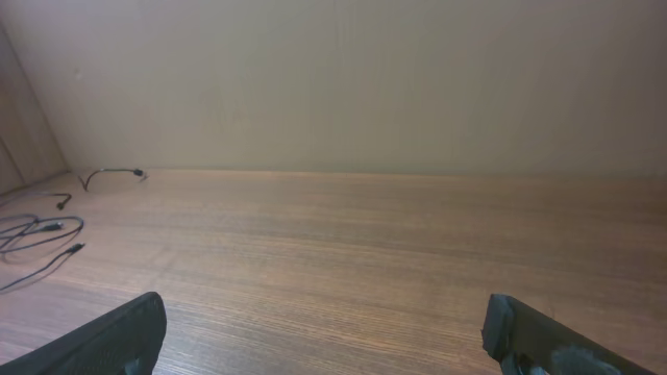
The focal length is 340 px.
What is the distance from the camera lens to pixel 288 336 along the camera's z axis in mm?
321

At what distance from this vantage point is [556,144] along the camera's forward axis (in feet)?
1.762

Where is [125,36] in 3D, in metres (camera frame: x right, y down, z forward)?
(-0.431, -0.316, 0.705)

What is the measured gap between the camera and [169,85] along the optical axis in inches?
28.56

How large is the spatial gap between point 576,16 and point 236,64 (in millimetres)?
557

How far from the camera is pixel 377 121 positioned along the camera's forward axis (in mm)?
615

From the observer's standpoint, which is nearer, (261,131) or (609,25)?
(609,25)

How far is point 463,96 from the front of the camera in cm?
55.1

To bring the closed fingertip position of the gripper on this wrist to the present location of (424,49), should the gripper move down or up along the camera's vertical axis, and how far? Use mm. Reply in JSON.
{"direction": "up", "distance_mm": 255}

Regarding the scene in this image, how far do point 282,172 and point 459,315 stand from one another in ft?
1.545

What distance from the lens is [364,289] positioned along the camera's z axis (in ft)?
1.208

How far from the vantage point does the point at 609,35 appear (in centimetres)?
45.9

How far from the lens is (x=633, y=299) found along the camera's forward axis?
0.312m

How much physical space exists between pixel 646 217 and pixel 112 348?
0.568 meters

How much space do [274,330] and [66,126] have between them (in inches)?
35.37

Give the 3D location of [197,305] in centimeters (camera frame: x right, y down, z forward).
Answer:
(-14.7, 13.2, 37.3)

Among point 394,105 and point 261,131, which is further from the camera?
point 261,131

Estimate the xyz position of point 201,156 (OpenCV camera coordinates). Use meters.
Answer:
(-0.298, -0.069, 0.783)

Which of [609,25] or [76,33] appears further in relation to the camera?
[76,33]

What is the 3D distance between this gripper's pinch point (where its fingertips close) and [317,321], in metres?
0.260

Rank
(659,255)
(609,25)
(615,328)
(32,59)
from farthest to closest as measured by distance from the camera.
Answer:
(32,59), (609,25), (659,255), (615,328)

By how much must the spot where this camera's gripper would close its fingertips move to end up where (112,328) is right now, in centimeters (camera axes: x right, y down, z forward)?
(-4.6, -0.5, -2.4)

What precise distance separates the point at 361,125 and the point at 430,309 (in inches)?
15.01

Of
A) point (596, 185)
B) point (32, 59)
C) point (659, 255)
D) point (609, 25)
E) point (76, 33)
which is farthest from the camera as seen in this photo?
point (32, 59)

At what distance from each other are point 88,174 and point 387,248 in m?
0.829

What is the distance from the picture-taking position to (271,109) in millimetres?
673

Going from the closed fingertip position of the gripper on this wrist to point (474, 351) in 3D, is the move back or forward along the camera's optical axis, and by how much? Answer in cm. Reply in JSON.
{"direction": "forward", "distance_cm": 18.9}
